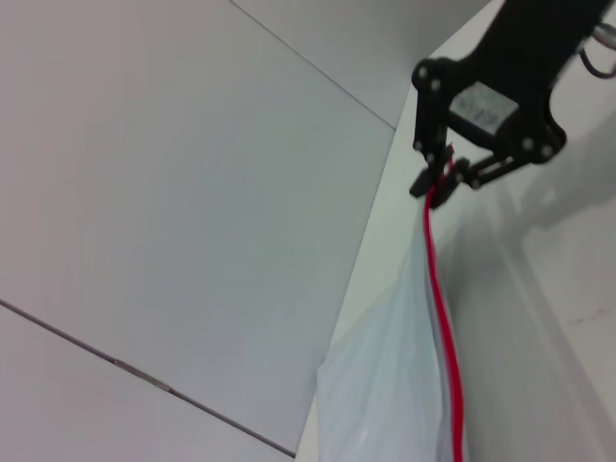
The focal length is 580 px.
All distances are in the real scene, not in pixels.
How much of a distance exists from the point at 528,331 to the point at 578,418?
0.071 metres

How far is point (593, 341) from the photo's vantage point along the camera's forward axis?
0.305 meters

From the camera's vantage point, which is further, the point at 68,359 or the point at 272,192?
the point at 272,192

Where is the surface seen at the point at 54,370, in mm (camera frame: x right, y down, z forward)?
(-184, 102, 440)

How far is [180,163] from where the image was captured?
0.581 metres

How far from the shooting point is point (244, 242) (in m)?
0.585

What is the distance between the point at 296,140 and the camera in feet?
2.259

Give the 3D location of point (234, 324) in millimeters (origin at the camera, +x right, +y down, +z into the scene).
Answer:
(-62, 84, 540)

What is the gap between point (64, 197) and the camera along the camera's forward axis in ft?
1.640

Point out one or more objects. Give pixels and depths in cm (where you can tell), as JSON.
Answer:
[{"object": "zipper", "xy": [443, 318]}, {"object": "bag", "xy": [386, 396], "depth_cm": 43.9}]

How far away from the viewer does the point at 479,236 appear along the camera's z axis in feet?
1.501

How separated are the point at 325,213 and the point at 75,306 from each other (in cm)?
29.6

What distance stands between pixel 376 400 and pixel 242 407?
0.128 m

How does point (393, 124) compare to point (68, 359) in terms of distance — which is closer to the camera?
point (68, 359)

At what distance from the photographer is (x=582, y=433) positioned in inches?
11.04

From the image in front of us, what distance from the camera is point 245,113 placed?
0.660 m

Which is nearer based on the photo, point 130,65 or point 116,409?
point 116,409

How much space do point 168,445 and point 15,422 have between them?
0.371 feet
